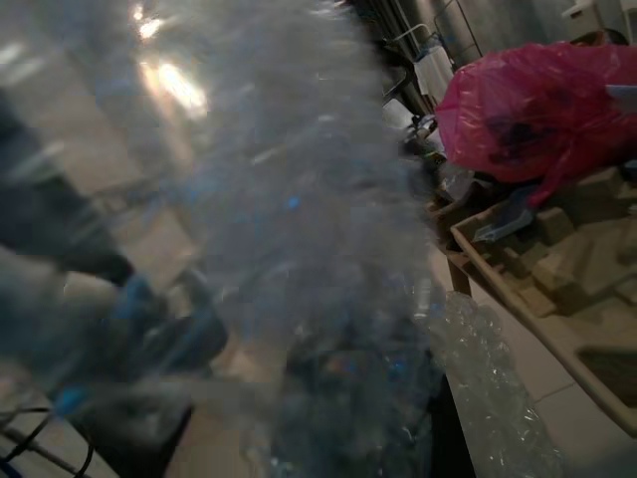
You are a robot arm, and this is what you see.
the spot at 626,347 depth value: 25.5 centimetres
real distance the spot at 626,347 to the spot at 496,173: 23.2 centimetres
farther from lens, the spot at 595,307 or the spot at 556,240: the spot at 556,240
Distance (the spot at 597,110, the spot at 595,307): 23.4 centimetres
